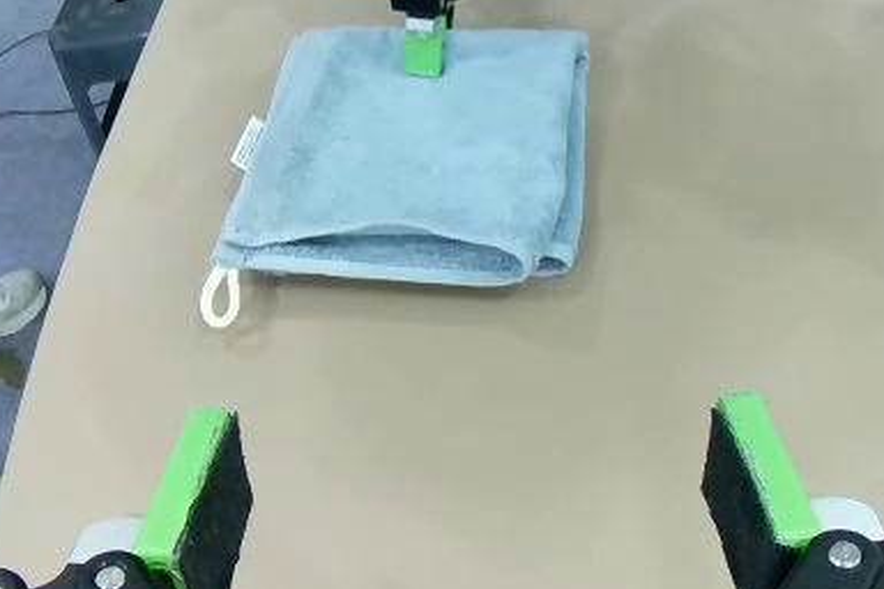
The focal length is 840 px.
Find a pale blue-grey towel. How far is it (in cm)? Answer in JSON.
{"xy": [413, 150], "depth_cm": 45.8}
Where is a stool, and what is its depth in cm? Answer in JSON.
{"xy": [111, 19], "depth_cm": 134.6}
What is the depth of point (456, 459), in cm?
36.2
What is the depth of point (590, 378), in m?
0.379
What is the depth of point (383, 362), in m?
0.395
